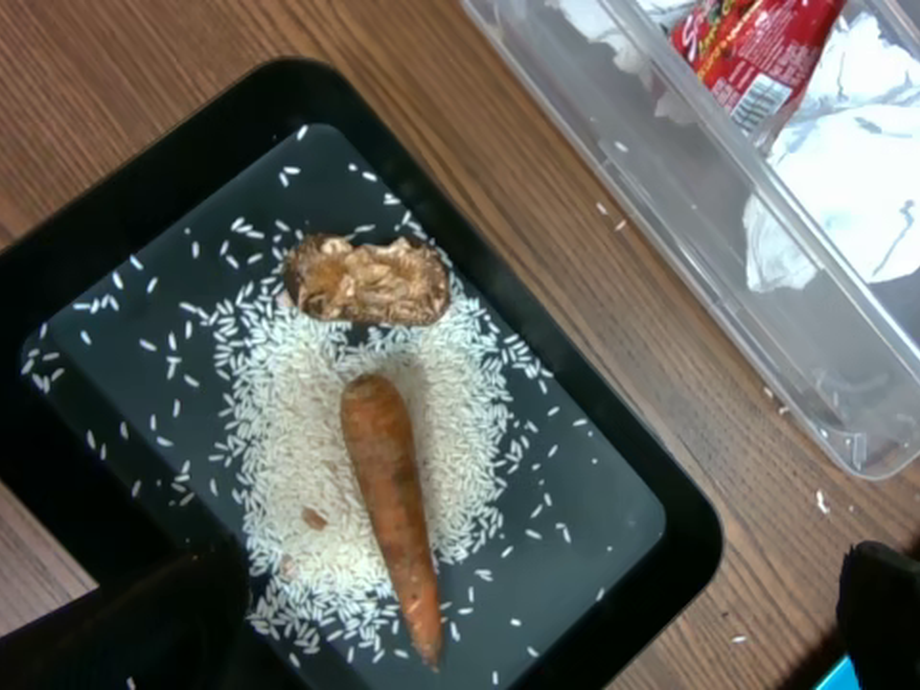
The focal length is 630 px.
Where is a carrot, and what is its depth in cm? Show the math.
Location: (376, 422)
Endpoints: (362, 376), (440, 650)
Size in the image = √((440 - 362)² + (650 - 376)²) = 285 px
Physical size ≈ 11.9 cm
Distance from the camera = focal length · physical size / size in the image = 630 · 11.9 / 285 = 26.3 cm
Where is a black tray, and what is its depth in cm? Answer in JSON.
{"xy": [234, 140], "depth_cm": 25.6}
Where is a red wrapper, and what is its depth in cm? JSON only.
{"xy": [750, 41], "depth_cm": 28.1}
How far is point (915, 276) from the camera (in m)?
0.32
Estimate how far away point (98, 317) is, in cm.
25.7
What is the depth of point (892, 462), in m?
0.31
